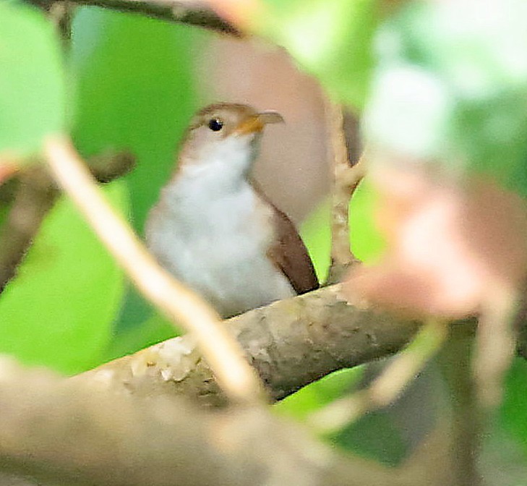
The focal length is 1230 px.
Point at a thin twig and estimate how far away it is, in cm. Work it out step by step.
Position in the image: (155, 276)
Endpoints: (46, 144), (256, 400)
Size in pixels = √((256 − 46)² + (400 − 144)²) = 331 px
Actual size ≈ 9.5 cm
Distance from the camera = focal length × actual size ÷ size in pixels = 1230 × 9.5 ÷ 331 = 35.3 cm
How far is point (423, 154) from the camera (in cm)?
32.9
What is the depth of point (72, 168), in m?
0.355
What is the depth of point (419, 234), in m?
0.327
